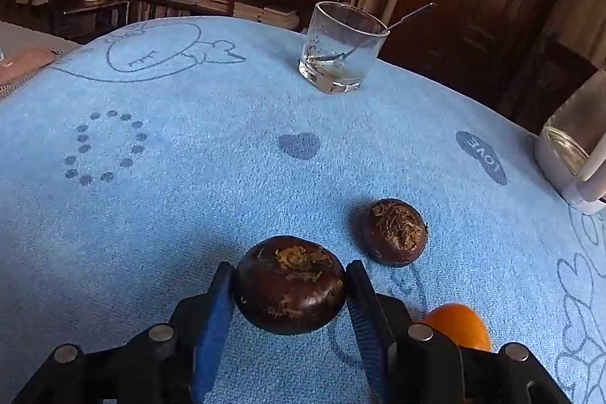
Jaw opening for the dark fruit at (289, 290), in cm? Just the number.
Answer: 3.7
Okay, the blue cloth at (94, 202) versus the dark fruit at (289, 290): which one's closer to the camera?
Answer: dark fruit
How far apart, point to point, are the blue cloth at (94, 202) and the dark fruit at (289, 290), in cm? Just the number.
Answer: 11.3
